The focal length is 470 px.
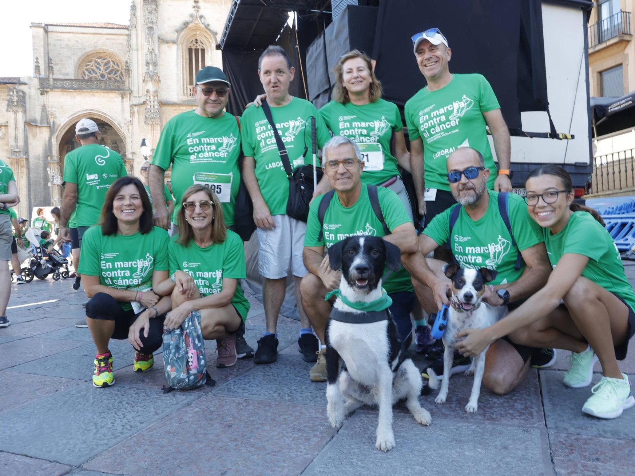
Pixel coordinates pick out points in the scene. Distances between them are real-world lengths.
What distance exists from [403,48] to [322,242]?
2831 mm

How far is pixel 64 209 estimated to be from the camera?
518 centimetres

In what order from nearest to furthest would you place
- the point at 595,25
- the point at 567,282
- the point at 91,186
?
the point at 567,282, the point at 91,186, the point at 595,25

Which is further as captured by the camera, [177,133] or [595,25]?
[595,25]

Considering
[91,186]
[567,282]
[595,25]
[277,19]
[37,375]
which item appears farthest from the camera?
[595,25]

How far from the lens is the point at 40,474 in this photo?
207cm

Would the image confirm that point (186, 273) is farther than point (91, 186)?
No

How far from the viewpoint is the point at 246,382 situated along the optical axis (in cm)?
320

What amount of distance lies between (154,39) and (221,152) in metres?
34.0

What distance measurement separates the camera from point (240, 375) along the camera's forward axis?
3.37 meters

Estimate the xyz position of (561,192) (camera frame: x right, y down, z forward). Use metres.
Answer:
(1.39, -0.26, 2.68)

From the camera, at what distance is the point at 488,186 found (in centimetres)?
369

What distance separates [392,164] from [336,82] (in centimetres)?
82

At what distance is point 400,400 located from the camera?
2.69 meters

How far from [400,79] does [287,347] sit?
308cm

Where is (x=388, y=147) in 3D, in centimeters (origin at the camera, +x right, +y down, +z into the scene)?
(58, -74, 388)

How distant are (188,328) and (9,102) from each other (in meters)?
38.6

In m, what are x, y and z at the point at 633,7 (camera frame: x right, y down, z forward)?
(12.47, -9.09, 18.58)

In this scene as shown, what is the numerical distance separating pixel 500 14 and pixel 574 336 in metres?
3.90

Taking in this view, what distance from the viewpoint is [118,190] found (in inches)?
135

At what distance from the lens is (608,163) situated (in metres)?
16.5

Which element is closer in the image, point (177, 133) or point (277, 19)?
point (177, 133)

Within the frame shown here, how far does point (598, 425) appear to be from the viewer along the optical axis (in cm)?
232
